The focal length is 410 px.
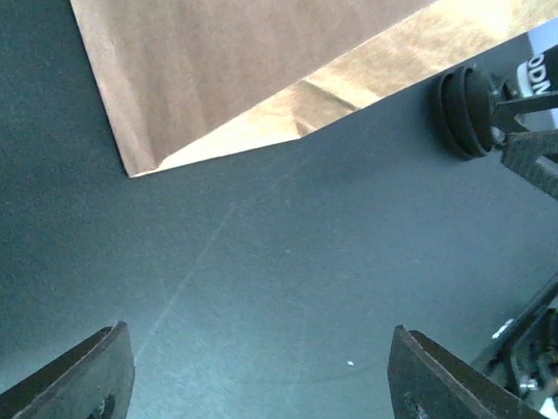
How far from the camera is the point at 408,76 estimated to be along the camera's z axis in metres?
0.193

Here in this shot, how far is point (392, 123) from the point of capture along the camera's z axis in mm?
337

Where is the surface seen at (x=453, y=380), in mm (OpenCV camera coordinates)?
(29, 29, 70)

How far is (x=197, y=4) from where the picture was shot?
13.9 cm

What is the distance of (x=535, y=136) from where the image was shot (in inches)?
7.93

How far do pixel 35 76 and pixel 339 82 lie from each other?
0.138m

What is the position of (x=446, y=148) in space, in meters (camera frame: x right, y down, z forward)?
(0.157, -0.057, 0.388)

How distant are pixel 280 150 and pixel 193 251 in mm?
88

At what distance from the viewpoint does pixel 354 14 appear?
101 mm

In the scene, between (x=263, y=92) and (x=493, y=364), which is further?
(x=493, y=364)

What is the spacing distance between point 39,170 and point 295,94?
0.126 m

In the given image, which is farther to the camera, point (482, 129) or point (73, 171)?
point (482, 129)

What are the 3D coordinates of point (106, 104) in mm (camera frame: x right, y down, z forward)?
(-80, -49, 183)

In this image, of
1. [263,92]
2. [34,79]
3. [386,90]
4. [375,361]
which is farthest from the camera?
[375,361]

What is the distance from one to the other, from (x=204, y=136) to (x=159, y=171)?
0.060 metres

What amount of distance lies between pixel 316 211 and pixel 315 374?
0.325ft

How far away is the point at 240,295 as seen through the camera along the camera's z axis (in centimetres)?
21.5

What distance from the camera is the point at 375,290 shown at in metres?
0.287

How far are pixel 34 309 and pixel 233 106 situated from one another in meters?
0.111

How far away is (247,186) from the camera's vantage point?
0.759ft

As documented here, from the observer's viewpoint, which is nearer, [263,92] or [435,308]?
[263,92]

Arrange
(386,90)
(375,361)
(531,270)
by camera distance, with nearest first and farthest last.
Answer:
(386,90) < (375,361) < (531,270)

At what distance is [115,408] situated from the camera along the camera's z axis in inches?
3.45
